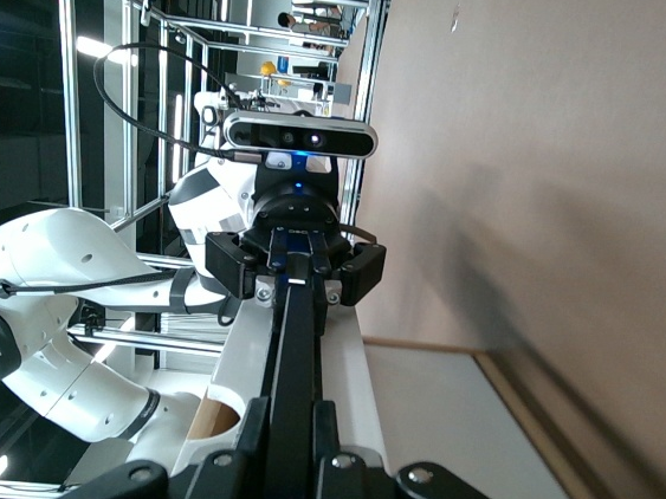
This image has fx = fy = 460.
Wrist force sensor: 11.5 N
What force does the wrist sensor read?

11.5 N

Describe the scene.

A wrist or gripper camera looks along black gripper parts toward a white robot arm that carries its own black gripper and a silver camera. Metal framing and bright lights stand on the left, with a dark area behind them. A plain tan surface with soft shadows fills much of the right side.

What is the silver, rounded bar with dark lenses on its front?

It is a camera mounted on the robot arm.

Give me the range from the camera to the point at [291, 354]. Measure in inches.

7.2 inches

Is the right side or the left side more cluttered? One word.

Left

